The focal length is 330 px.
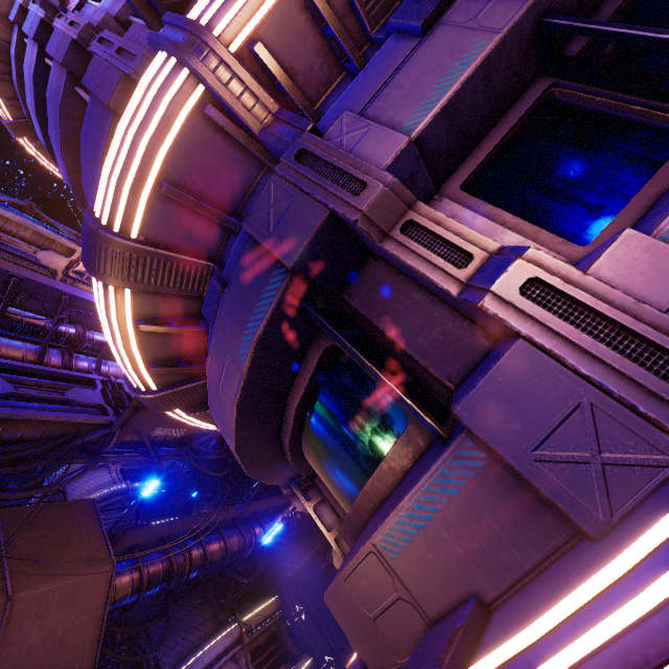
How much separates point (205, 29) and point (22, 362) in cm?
1335

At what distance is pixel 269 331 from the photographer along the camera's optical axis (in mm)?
2912

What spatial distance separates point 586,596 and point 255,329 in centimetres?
253

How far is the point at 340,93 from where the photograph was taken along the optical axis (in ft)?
11.0

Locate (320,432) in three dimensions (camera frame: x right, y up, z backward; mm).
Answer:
(-154, -1069, -3660)

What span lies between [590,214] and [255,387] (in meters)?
3.19

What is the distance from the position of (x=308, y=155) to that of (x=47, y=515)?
14.6 metres

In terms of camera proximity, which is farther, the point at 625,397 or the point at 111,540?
the point at 111,540

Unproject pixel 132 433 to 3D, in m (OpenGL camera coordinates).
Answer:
(-7.81, -3.81, -12.91)

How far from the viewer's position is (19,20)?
9.34m

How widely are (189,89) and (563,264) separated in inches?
129

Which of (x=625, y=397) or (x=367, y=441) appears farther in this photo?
(x=367, y=441)

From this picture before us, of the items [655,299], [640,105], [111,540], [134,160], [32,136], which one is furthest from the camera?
[111,540]

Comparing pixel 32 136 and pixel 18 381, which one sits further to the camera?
pixel 32 136

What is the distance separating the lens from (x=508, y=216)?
268 cm

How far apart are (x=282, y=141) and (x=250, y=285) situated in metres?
1.24

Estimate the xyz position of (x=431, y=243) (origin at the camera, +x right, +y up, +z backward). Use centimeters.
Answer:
(64, 60, -220)

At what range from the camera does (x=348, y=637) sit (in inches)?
120

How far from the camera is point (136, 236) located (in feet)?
11.0

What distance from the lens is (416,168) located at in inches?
104

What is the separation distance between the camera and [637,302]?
4.87ft

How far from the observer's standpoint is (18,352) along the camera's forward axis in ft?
37.3

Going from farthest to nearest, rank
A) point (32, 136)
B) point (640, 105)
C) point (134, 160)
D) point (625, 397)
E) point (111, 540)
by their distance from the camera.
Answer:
point (111, 540), point (32, 136), point (134, 160), point (640, 105), point (625, 397)
